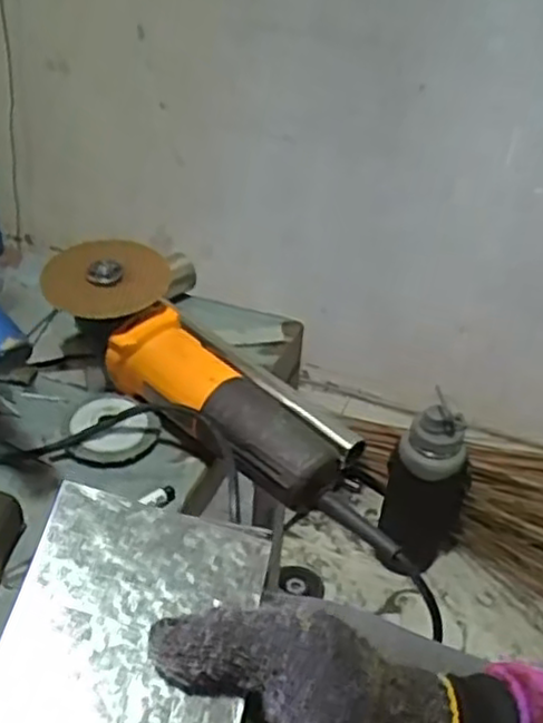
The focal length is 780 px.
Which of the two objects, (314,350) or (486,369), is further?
(314,350)

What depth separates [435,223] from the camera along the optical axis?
4.187 ft

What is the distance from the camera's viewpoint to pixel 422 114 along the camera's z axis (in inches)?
46.36

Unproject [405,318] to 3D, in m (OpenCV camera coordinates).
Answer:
(0.230, -0.071, 1.407)

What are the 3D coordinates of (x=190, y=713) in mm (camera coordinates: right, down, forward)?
(-32, 139, 293)

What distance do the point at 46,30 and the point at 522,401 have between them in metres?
1.005

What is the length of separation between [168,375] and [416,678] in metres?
0.342

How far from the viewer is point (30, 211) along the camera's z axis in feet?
5.104

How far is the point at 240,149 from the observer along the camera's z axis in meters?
1.418

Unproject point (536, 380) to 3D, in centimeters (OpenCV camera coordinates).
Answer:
(44.3, 3.6, 135.9)

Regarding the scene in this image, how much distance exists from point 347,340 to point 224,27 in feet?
1.814

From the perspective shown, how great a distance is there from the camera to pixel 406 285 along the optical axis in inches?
54.09

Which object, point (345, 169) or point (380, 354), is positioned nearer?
point (345, 169)

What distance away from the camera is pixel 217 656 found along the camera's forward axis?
0.947ft

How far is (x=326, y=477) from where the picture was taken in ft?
1.787

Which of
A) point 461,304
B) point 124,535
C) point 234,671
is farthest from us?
point 461,304

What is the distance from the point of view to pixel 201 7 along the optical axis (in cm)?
126.8

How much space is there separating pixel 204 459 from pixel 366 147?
814 mm

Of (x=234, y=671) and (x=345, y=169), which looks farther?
(x=345, y=169)

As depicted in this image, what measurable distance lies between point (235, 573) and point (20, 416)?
1.172ft

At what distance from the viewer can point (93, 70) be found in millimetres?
1372

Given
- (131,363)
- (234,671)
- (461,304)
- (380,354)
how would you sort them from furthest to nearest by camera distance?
1. (380,354)
2. (461,304)
3. (131,363)
4. (234,671)
